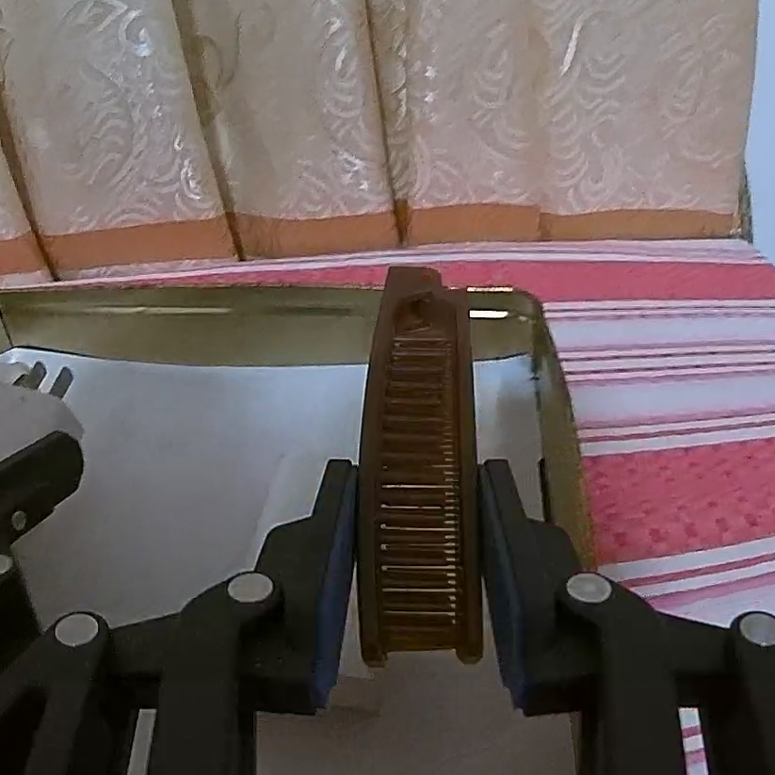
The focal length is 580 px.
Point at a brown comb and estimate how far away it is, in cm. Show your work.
Location: (418, 459)
Opposite edges: (360, 467), (477, 463)
Apparent span = √((477 − 360)² + (467 − 463)²) = 117 px
Real span ≈ 2.4 cm
Distance from the camera = focal length × real span ÷ apparent span = 580 × 2.4 ÷ 117 = 11.9 cm
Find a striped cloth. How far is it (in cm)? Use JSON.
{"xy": [759, 467], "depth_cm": 20.8}
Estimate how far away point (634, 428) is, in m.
0.236
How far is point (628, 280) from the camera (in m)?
0.350
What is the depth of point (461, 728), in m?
0.127
